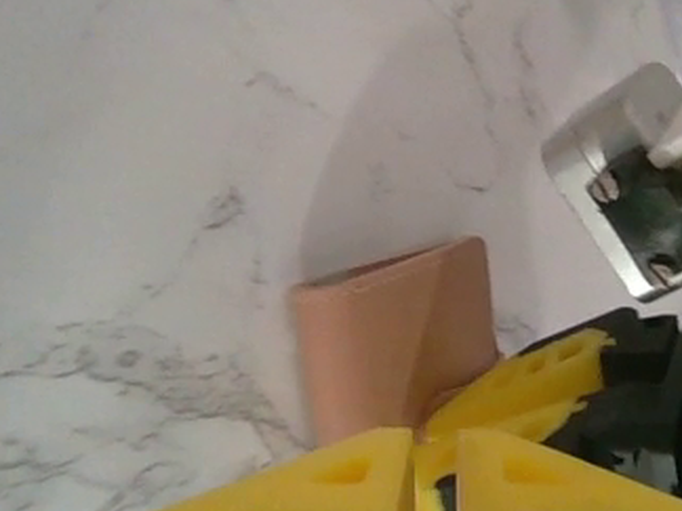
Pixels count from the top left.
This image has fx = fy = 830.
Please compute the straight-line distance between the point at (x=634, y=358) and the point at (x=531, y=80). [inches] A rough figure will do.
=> 6 in
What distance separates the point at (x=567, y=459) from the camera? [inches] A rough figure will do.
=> 3 in
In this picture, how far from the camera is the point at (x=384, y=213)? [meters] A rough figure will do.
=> 0.26 m
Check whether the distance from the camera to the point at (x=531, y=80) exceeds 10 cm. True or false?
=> true
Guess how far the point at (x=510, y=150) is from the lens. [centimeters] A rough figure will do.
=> 30 cm
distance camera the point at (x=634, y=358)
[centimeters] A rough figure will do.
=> 20 cm
